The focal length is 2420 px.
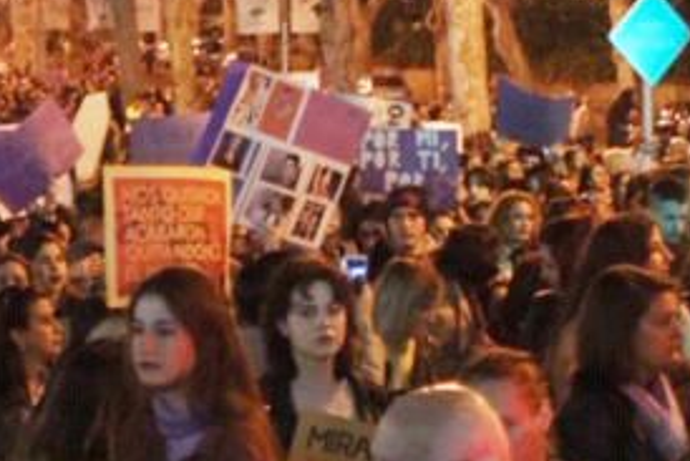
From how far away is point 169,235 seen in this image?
944 centimetres

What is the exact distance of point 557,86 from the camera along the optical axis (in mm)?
59126

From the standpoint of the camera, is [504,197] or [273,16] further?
[273,16]

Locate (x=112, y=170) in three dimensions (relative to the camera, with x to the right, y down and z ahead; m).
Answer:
(-0.89, -0.23, 9.33)

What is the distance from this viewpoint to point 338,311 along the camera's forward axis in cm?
711

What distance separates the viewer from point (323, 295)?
23.2 feet

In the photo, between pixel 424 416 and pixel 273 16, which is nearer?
pixel 424 416

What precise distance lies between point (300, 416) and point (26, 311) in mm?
1817

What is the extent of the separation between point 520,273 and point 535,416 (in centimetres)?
521

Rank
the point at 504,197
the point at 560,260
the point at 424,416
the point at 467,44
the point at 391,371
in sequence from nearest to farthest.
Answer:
the point at 424,416
the point at 391,371
the point at 560,260
the point at 504,197
the point at 467,44

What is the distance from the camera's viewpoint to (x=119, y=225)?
9.26 metres

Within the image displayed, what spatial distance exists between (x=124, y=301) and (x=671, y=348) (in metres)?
3.26

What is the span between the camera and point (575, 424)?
5.93 metres

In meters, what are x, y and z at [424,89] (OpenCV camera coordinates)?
(2.06, -3.65, 62.87)

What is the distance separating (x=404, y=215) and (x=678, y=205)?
144cm

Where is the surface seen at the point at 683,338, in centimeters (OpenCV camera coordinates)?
(103, 33, 732)

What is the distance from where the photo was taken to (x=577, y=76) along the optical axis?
59.1 metres

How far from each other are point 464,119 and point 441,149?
44.1 ft

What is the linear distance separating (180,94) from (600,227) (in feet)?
124

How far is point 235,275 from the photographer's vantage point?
10180 mm

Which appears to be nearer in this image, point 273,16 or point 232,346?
point 232,346

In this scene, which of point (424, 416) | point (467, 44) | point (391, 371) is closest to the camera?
point (424, 416)

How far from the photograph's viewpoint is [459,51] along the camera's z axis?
30.2 m
